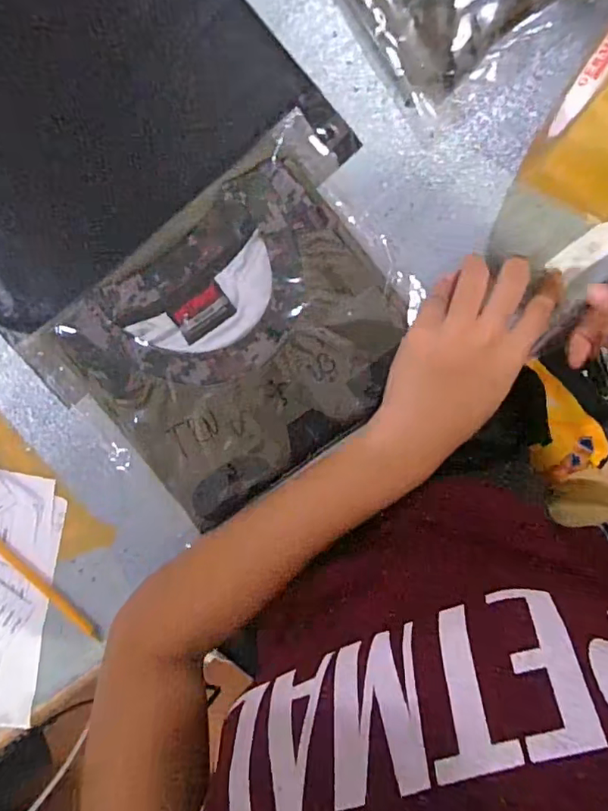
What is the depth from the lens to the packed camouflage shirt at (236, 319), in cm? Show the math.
Opposite edges: (46, 381), (343, 124)
True span parallel to the image plane: about 27.0 cm
Span in the image = sqrt((343 - 46)^2 + (381 - 124)^2) = 393 px
Focal length: about 520 px
Distance from the camera = focal length * true span / span in the image = 520 * 27.0 / 393 = 35.7 cm
